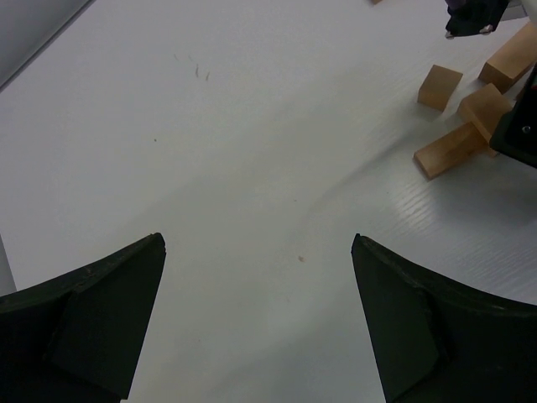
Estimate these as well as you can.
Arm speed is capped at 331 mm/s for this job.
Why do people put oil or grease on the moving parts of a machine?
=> It reduces friction and wear between the parts so they move smoothly and last longer.
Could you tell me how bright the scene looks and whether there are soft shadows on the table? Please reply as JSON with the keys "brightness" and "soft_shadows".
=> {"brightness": "dim", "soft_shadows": true}
Does the small cube @ column 440, row 86 fit in 0.4 inches of space side to side?
=> no
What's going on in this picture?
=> A dark two-jawed gripper is held over a pale tabletop, with a few tan blocks and parts of some other dark equipment near the upper right.
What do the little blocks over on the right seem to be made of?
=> They seem to be made of wood.
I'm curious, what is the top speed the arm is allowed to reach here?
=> The arm is allowed to move at up to 331 mm/s.
How far does the camera sit from the small cube @ column 440, row 86?
=> about 10.4 inches
